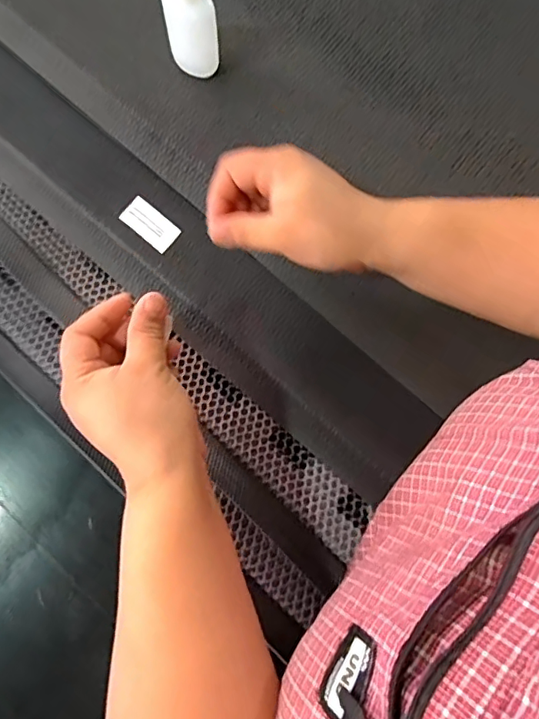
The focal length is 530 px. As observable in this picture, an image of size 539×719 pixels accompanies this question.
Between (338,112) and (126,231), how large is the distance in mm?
217

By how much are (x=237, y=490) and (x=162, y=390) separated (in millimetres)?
133

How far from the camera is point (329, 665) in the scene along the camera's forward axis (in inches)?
10.03

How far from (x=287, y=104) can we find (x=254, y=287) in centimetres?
17.5

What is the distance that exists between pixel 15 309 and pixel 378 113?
0.365 m

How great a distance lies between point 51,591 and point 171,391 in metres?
0.220

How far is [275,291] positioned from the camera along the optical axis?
0.443m

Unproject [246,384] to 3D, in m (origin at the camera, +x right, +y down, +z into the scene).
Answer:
(-0.019, 0.020, 0.436)

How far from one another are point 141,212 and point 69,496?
9.75 inches

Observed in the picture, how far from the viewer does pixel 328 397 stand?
1.419 ft

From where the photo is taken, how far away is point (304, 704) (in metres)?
0.255

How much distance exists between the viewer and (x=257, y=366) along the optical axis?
0.435 m

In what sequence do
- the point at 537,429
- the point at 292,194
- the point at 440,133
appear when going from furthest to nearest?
1. the point at 440,133
2. the point at 292,194
3. the point at 537,429

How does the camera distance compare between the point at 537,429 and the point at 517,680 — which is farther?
the point at 537,429

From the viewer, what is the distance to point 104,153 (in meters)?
0.453

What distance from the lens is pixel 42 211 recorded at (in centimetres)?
44.9

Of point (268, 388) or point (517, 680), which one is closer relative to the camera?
point (517, 680)

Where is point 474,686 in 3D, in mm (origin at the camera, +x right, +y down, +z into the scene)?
(72, 115, 196)

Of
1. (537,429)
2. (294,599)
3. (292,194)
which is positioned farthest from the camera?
(294,599)

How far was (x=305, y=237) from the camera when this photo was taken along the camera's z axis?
13.60 inches

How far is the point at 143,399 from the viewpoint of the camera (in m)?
0.315

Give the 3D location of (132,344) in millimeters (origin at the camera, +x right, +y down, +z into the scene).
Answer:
(-86, -10, 330)
